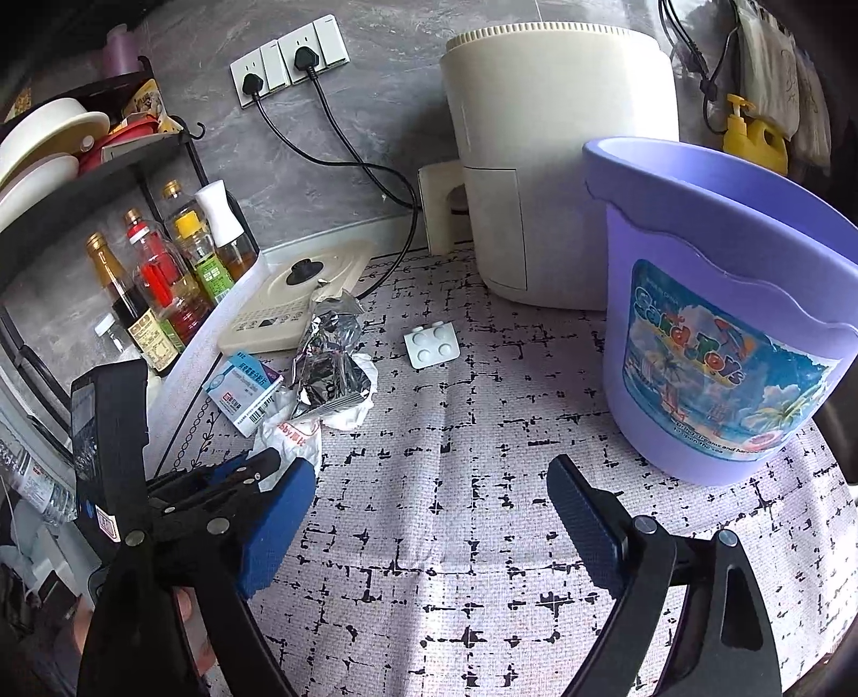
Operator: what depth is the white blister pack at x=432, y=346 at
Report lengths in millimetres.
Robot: Approximately 270 millimetres
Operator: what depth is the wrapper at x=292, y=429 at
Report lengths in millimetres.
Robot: Approximately 240 millimetres
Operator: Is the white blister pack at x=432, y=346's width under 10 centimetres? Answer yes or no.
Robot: Yes
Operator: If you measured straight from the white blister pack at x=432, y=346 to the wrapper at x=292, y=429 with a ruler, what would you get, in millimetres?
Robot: Approximately 132 millimetres
